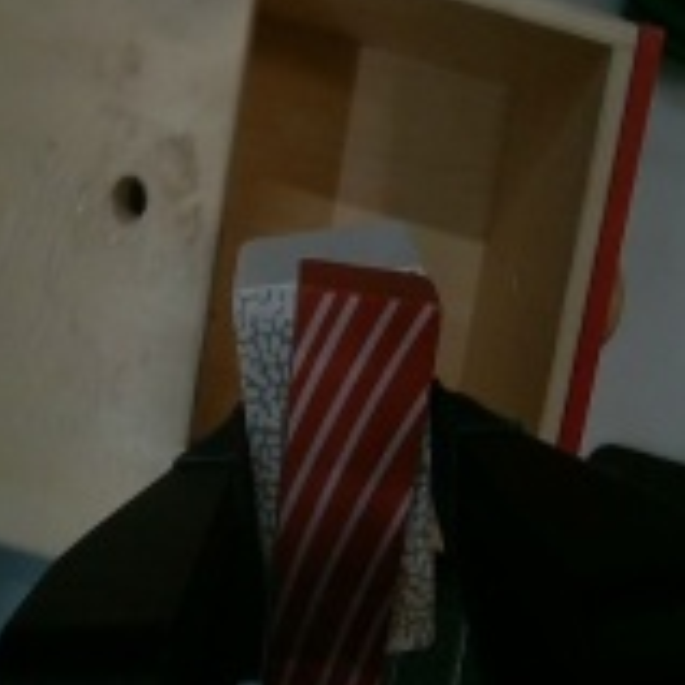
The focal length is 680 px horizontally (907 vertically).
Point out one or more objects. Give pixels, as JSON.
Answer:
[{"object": "salmon sushi", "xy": [346, 467]}, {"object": "open wooden drawer", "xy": [424, 144]}]

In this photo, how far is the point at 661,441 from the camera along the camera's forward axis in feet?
1.05

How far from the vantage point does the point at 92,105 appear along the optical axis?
7.34 inches

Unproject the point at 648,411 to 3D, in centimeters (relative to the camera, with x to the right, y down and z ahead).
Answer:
(14.3, 2.4, 32.0)

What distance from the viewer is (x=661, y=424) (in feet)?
1.05

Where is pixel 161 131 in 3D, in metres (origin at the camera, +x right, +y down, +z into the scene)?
(-0.051, -0.045, 0.187)

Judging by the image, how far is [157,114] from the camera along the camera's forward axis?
0.19 metres

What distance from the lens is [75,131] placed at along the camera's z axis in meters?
0.19

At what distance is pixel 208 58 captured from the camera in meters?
0.18

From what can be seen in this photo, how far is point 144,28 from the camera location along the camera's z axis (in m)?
0.18

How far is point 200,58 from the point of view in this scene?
0.18 m
